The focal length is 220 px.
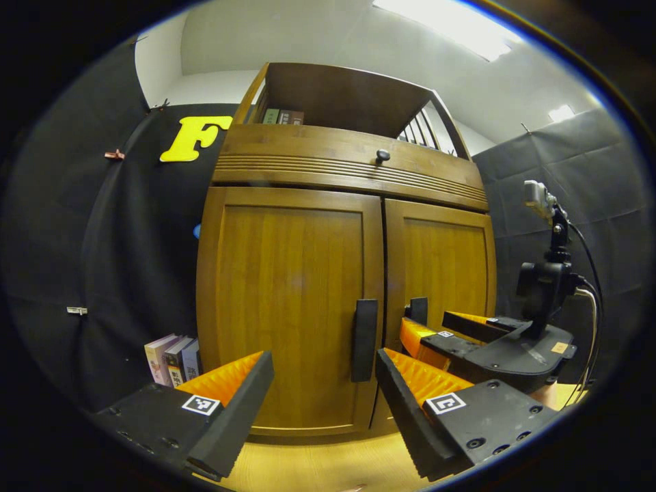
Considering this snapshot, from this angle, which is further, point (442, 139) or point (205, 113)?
point (442, 139)

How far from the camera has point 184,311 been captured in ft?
2.029

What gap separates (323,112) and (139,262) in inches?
37.34

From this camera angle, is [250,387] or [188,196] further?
[188,196]

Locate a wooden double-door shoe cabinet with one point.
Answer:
[296, 273]

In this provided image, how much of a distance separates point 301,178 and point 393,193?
160mm

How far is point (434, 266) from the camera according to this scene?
0.346 m

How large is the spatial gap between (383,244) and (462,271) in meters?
0.180

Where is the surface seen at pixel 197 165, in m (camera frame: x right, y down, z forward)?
(-0.520, -0.371, 0.706)

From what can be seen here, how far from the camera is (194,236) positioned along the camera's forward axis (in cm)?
67.4

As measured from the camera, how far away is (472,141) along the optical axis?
1.682m

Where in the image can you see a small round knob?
(383, 156)

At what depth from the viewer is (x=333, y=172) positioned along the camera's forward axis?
34.5 cm

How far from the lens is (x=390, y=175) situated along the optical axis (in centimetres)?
36.6

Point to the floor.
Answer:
(310,468)

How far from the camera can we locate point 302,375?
0.931ft

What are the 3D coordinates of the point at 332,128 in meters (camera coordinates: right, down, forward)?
(0.010, -0.258, 0.369)

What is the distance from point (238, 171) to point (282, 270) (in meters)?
0.195

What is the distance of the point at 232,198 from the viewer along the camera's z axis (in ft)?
0.996

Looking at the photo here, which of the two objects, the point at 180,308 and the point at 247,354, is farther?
the point at 180,308
